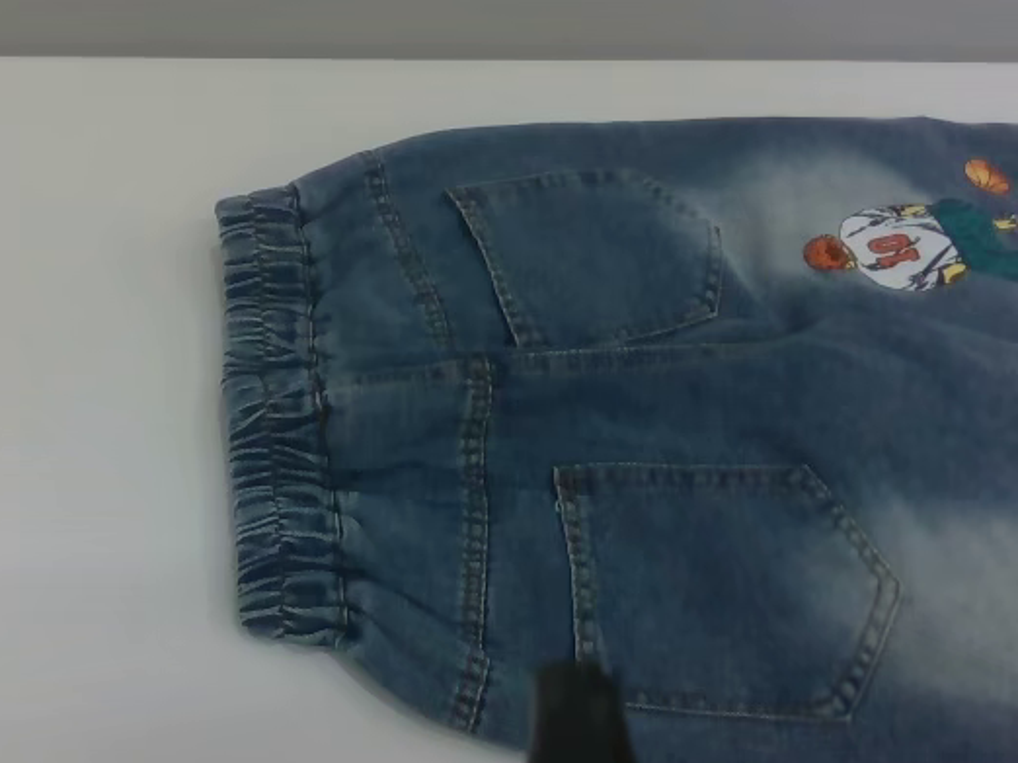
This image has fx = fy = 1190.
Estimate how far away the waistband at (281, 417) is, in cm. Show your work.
True size ≈ 4.1 cm
Opposite edges: (229, 421), (322, 414)
Apparent size = sqrt((322 - 229)^2 + (421 - 414)^2) = 93 px
Distance from the camera = focal length * true size / apparent size = 1190 * 4.1 / 93 = 52.5 cm
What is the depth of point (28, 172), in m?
0.626
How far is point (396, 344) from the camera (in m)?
0.552
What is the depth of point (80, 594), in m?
0.482
